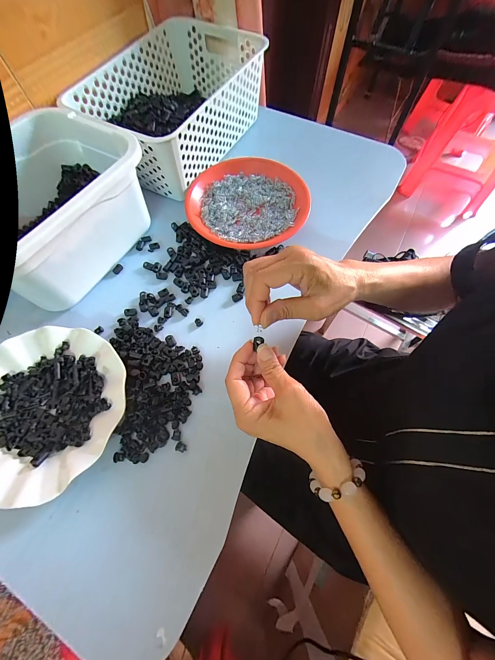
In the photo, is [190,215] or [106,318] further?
[190,215]

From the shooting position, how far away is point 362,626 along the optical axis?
16.24 inches

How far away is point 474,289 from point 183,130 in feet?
1.384

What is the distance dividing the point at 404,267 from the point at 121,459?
397 mm

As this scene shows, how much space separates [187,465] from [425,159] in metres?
1.575

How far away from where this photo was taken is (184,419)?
11.72 inches

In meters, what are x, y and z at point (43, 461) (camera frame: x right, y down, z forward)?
(-0.210, 0.136, 0.268)

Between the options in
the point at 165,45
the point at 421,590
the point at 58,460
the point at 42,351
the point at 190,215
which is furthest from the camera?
the point at 165,45

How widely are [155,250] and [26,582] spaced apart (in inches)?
15.48

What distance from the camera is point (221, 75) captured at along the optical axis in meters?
0.498

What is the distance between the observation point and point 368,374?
432 millimetres

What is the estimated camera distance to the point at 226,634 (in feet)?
2.153

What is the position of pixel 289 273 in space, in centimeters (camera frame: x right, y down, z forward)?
(3.8, -5.1, 23.7)

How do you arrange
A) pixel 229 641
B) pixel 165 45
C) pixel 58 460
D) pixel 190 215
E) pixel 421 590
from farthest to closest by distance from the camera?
pixel 229 641 → pixel 165 45 → pixel 190 215 → pixel 58 460 → pixel 421 590

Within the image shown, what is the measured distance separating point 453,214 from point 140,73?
145.7 centimetres

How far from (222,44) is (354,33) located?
0.957 metres

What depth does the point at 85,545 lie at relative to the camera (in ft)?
0.795

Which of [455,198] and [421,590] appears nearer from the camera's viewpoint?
[421,590]

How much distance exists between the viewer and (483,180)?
1128 mm

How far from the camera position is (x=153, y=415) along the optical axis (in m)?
0.295

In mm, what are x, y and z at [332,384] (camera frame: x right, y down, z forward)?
(153, 98, 466)

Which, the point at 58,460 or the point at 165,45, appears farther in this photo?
the point at 165,45

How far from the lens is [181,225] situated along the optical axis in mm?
422
